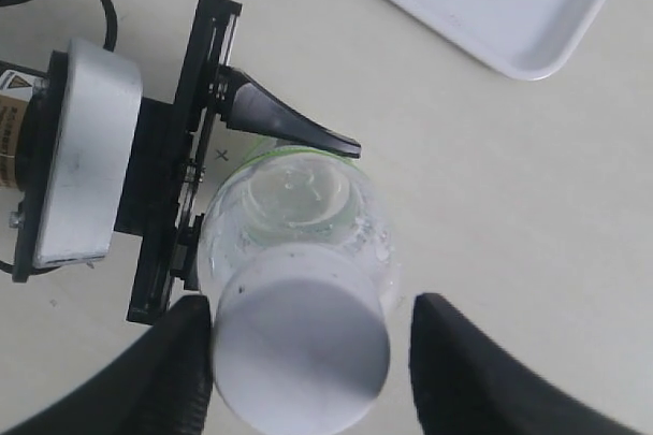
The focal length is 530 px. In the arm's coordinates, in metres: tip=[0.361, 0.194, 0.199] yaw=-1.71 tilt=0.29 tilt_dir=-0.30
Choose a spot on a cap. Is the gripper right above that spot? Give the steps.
Cap: at (301, 358)
Going straight down, the gripper lands at: (314, 335)
Error right in the image ≈ -0.004 m
Error up in the image ≈ 0.001 m
Image right, in the arm's axes = (cos(yaw), sin(yaw)) = (cos(-1.71), sin(-1.71)) = (-0.139, -0.990)
Image up, in the arm's axes = (-sin(yaw), cos(yaw)) = (0.990, -0.139)
Move = error right · image right + error up · image up = -0.004 · (-0.139, -0.990) + 0.001 · (0.990, -0.139) = (0.002, 0.004) m
Target = tip + move = (0.361, 0.194) + (0.002, 0.004) = (0.363, 0.198) m
Length of the move = √(0.002² + 0.004²) = 0.004 m
Lined up (within 0.02 m)? 0.004 < 0.02, so yes
